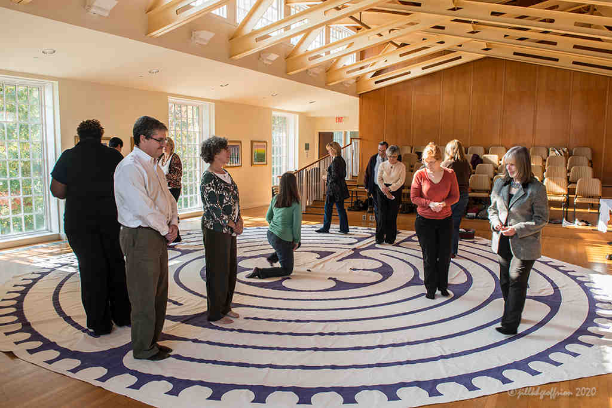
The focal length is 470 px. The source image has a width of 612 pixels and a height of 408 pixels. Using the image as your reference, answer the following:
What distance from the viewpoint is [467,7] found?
8.29 meters

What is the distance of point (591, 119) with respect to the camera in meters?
12.1

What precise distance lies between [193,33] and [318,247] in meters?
4.07

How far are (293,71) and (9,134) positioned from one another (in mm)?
5803

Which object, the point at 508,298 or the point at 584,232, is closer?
the point at 508,298

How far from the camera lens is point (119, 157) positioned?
3.84 meters

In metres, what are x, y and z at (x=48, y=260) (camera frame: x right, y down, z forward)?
(-3.47, 0.76, 6.31)

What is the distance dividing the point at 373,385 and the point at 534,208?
176 centimetres

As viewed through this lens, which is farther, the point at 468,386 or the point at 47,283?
the point at 47,283

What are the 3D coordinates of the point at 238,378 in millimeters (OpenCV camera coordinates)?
(-447, 1150, 3086)

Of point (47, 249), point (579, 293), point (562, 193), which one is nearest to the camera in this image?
point (579, 293)

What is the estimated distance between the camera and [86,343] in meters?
3.61

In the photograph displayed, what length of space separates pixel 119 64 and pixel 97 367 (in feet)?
18.9

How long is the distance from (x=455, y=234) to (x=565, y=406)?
366 cm

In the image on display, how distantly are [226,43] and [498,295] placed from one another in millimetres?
6518

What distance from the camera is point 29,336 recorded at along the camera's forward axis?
3.76m

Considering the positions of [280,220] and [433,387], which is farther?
[280,220]

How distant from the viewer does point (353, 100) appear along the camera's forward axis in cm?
1519

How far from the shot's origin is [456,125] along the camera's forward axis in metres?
13.5

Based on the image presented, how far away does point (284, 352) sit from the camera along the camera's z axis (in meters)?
3.49

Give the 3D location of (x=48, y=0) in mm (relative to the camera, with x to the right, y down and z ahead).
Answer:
(-3073, -2434, 5594)

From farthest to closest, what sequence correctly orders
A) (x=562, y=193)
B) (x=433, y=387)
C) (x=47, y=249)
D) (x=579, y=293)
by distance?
(x=562, y=193), (x=47, y=249), (x=579, y=293), (x=433, y=387)

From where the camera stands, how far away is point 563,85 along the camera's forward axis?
40.3ft
